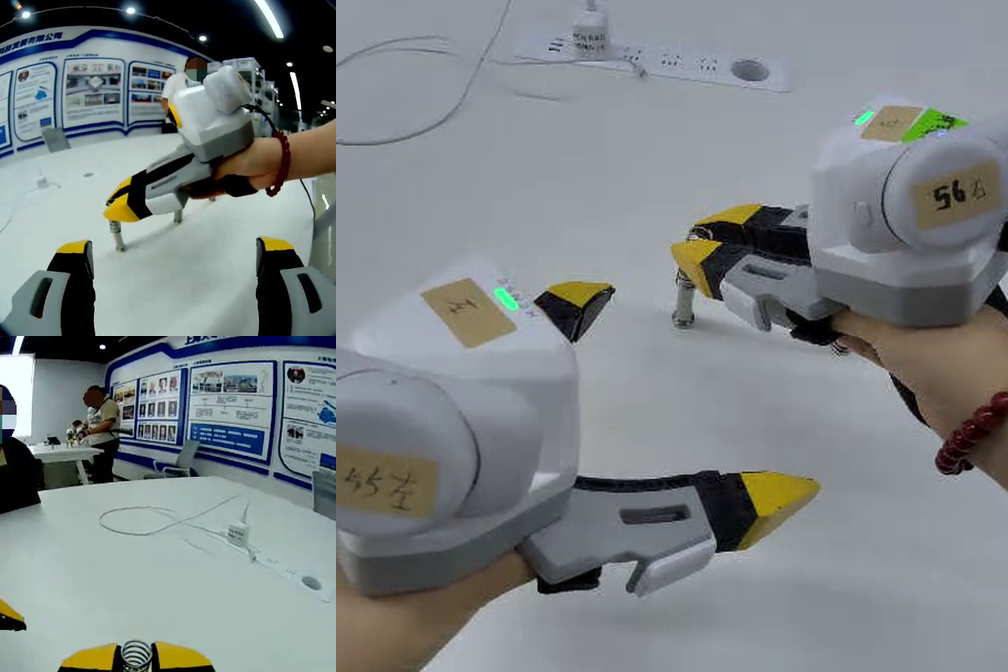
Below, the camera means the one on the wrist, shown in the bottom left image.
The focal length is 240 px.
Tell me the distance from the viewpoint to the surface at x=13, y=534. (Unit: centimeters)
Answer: That's 37.3 cm.
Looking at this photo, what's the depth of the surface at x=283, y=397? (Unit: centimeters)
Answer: 187.1 cm or so.
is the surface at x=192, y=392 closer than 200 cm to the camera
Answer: No.
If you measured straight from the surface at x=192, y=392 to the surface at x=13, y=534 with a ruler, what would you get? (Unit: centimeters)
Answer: Somewhere around 287.4 cm.
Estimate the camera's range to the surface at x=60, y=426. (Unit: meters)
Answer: About 4.247 m from the camera.
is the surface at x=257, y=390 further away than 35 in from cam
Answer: Yes.
